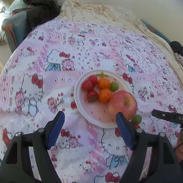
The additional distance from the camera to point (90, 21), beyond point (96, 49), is 275 millimeters.
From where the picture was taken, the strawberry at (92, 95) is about 239 millimeters away.
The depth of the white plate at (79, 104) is 228 millimeters.
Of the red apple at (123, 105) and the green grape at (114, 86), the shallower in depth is the red apple.
